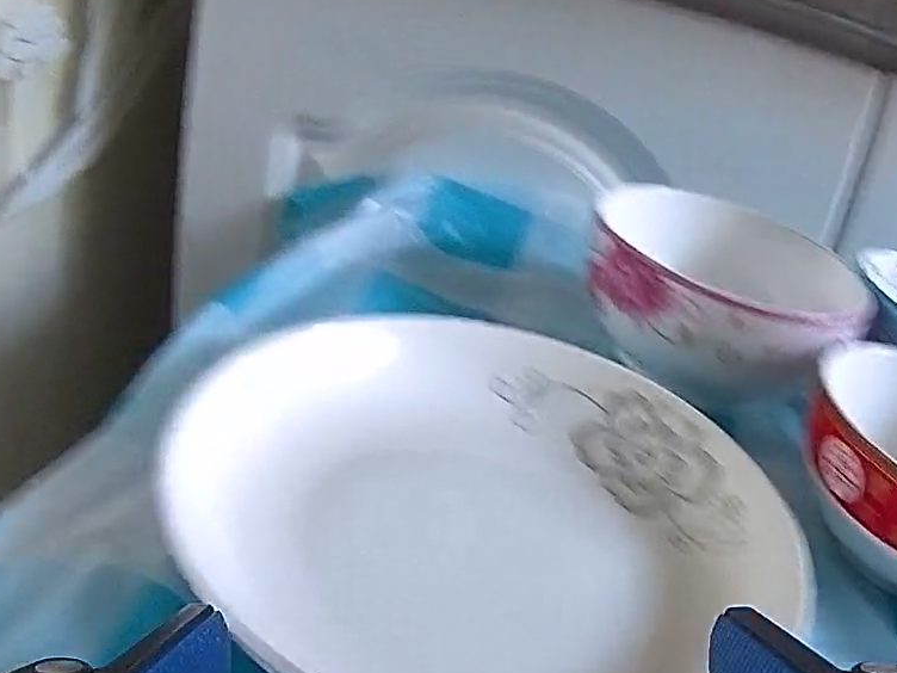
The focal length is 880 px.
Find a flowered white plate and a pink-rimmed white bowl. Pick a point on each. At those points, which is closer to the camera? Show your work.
Flowered white plate: pixel (478, 541), depth ≈ 24.6 cm
Pink-rimmed white bowl: pixel (717, 303), depth ≈ 30.1 cm
Depths: 24.6 < 30.1
Closer: flowered white plate
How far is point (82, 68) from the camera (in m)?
0.469
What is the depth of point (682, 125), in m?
0.452
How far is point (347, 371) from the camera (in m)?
0.269
